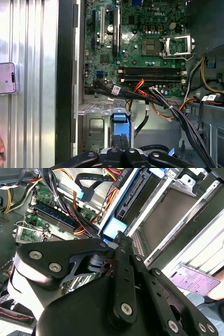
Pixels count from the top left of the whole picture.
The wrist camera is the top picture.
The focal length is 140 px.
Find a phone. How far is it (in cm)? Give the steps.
Position in the image: (7, 78)
Edges: (9, 62), (9, 93)
Span in the image = 93 − 62 = 31 px
True span ≈ 7.6 cm
Depth = focal length × true span ÷ span in the image = 140 × 7.6 ÷ 31 = 34.3 cm
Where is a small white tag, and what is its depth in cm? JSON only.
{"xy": [116, 90], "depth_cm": 26.0}
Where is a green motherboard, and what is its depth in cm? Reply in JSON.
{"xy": [140, 52], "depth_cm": 33.7}
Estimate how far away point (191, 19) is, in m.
0.324
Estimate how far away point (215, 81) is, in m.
0.344
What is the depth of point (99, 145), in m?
0.343
